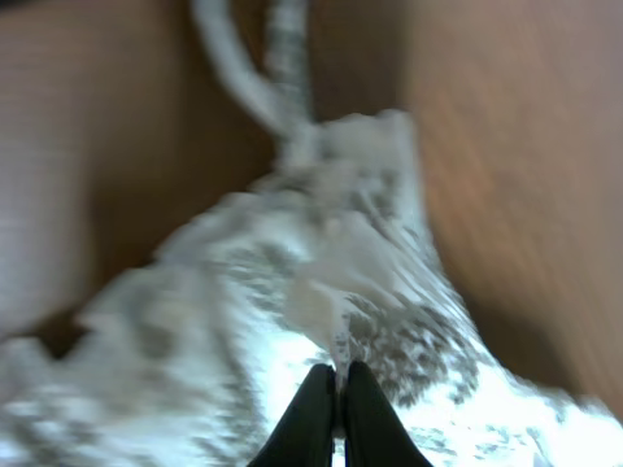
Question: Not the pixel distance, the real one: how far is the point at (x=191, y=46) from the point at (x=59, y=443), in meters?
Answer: About 0.121 meters.

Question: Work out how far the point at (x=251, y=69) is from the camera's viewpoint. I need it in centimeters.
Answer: Roughly 14.6 centimeters from the viewpoint.

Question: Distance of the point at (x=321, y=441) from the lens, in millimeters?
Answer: 62 millimeters.

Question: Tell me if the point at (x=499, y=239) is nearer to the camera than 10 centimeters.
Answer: No.

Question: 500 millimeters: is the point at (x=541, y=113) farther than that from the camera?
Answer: No.

